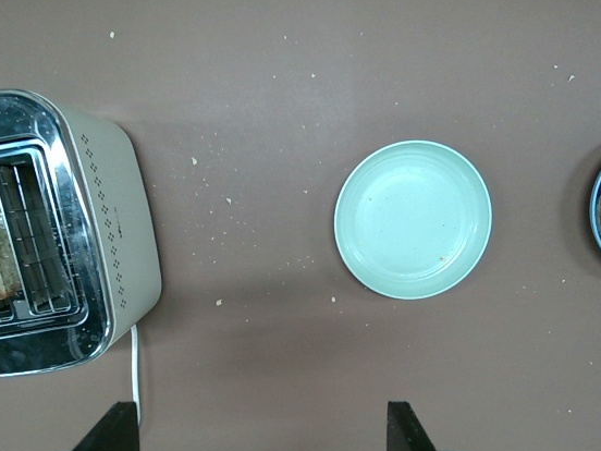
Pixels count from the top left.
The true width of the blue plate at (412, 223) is 199 millimeters.
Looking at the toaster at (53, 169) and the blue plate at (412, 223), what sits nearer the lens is the toaster.
